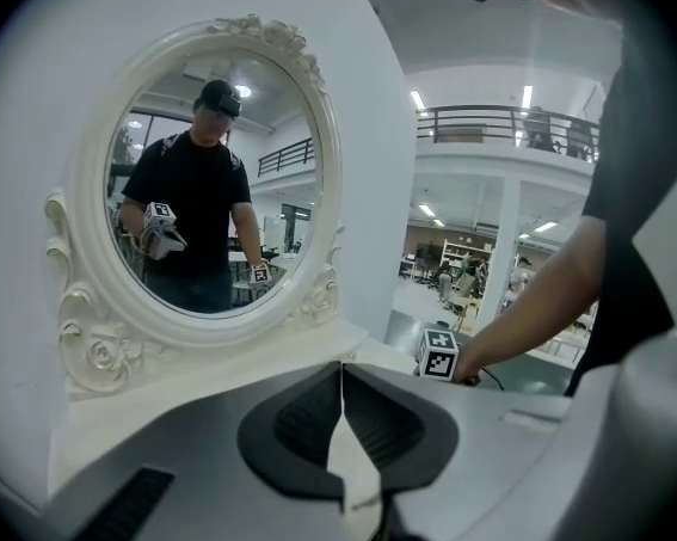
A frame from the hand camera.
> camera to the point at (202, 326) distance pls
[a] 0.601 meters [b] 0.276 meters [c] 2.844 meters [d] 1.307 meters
[b]
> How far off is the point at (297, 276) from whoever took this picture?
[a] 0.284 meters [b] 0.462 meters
[b]
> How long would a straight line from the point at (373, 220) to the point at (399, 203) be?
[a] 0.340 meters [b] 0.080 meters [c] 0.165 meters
[a]
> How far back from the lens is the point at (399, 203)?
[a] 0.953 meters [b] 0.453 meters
[a]
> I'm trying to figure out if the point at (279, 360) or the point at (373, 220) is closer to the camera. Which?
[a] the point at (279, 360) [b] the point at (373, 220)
[a]
